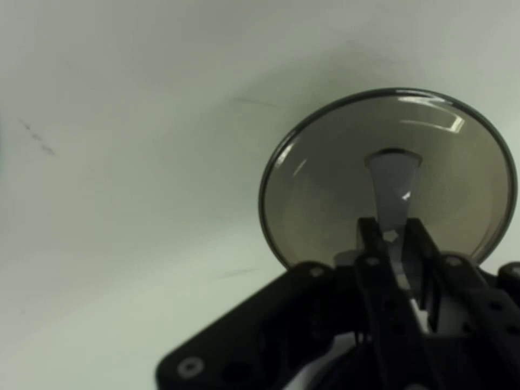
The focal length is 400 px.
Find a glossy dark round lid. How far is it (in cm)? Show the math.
Position in the image: (317, 190)
Opposite edges: (262, 179), (515, 174)
Apparent size = sqrt((515 - 262)^2 + (179 - 174)^2) = 253 px
True size: about 11.1 cm
Distance from the camera = focal length * true size / apparent size = 400 * 11.1 / 253 = 17.5 cm
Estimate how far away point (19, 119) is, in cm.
22.2
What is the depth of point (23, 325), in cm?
26.3
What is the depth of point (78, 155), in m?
0.228
